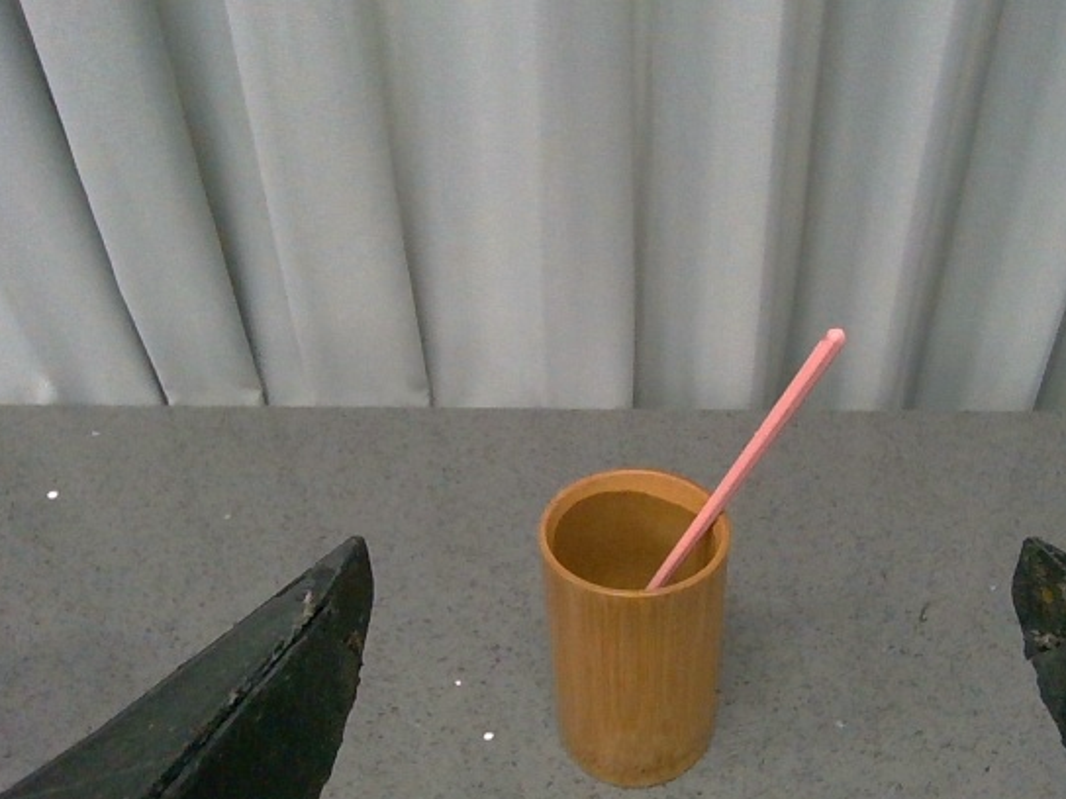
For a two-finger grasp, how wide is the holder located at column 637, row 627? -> About 74 mm.
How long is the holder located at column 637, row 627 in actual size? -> About 149 mm.
